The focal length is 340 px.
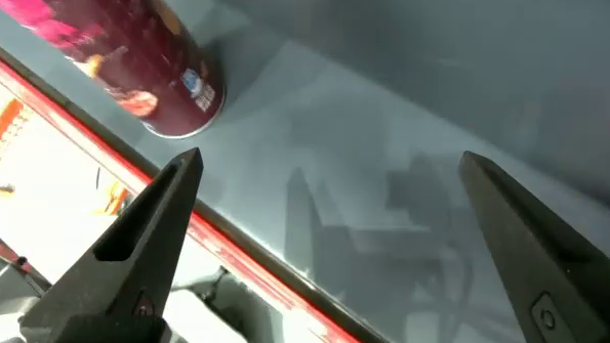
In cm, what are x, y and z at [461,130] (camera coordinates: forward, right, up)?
(23.6, 11.1, 2.9)

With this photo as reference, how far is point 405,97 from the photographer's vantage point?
0.816ft

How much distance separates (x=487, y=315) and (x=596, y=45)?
0.213 meters

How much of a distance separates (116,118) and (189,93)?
3.47 inches

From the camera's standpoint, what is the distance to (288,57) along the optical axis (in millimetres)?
272

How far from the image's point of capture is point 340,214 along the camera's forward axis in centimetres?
22.5

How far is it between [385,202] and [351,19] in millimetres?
157

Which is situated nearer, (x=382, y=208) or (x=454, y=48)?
(x=382, y=208)

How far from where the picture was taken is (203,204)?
237mm

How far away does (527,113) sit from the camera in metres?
0.235

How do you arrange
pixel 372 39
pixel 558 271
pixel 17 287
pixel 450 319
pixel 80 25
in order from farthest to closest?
pixel 17 287 → pixel 372 39 → pixel 450 319 → pixel 80 25 → pixel 558 271

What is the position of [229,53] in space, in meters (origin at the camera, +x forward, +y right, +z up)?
(0.279, -0.063, 0.098)

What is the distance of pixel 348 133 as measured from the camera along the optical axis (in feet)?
0.800

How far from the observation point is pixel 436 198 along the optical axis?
0.728 ft

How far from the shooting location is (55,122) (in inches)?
10.59

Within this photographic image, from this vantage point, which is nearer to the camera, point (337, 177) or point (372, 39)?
point (337, 177)

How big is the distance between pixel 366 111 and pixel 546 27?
0.507ft

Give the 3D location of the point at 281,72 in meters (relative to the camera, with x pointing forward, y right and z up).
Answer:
(0.267, -0.019, 0.079)

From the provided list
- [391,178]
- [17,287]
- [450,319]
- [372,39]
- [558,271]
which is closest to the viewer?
[558,271]

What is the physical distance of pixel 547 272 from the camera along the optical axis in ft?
0.254

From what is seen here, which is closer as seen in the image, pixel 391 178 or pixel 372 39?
pixel 391 178

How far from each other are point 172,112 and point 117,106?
8.1 cm

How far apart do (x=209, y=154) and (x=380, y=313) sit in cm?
16.0
